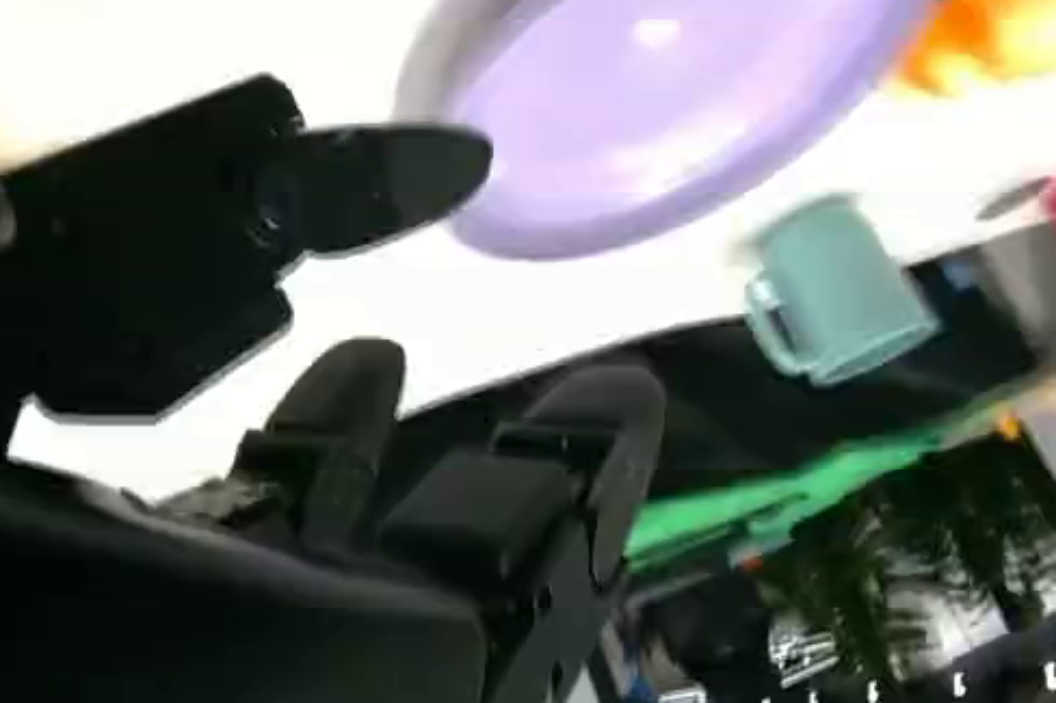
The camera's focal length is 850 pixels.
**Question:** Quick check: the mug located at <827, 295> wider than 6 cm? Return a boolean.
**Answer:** True

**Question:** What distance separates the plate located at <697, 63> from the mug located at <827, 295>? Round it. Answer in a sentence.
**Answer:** The estimated distance from the mug located at <827, 295> to the plate located at <697, 63> is 23 cm.

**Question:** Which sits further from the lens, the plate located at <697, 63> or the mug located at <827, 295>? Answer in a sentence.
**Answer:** Comparing the mug located at <827, 295> with the plate located at <697, 63>, the object at greater depth is the mug.

